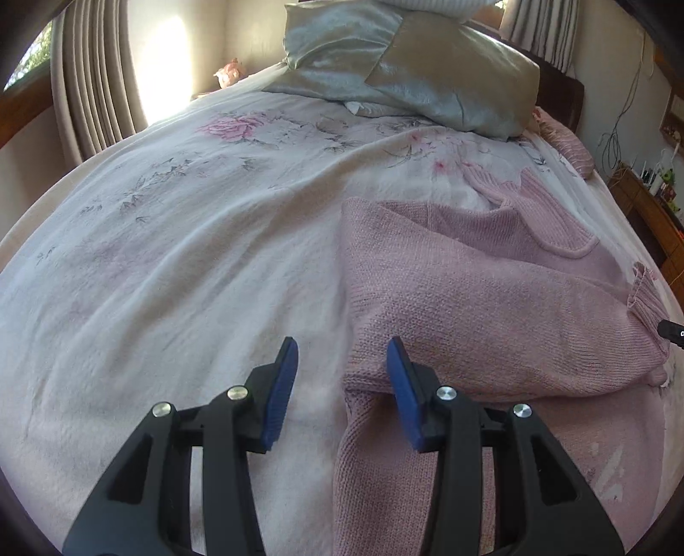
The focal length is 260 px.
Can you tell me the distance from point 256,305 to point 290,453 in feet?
0.30

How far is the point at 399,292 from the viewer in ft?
0.50

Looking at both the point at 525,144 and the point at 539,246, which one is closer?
the point at 539,246

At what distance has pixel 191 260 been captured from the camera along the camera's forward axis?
0.523 ft

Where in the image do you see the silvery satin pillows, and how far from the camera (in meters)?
(406, 68), 0.412 meters

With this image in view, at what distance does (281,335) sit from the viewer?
15.1cm

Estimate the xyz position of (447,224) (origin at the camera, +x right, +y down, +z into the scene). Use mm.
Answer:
(96, -52, 226)

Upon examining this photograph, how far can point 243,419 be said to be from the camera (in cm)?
6.8

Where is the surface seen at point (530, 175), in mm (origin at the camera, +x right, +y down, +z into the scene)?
(265, -150, 280)

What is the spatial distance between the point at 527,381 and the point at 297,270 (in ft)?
0.57

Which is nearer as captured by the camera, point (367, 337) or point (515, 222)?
point (367, 337)

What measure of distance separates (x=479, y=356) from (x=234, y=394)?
0.13 m

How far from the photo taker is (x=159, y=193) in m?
0.19

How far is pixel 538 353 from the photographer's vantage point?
0.458ft

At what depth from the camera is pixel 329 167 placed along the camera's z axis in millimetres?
243

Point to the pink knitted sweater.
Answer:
(470, 299)

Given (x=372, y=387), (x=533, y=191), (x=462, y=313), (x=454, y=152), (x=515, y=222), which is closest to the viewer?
(x=372, y=387)

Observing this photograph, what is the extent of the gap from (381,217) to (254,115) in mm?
317

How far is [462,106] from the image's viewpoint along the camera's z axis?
0.44 m
